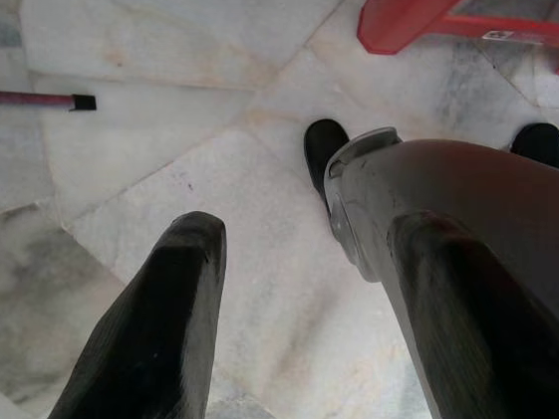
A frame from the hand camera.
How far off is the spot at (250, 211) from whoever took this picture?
24.7 in
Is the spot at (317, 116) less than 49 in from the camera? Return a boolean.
true
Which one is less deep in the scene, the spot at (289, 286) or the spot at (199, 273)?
the spot at (199, 273)
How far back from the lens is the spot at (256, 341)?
26.0 in
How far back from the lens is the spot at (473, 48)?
22.8 in
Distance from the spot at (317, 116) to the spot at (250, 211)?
6.9 in
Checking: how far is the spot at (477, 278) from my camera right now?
2.7 in
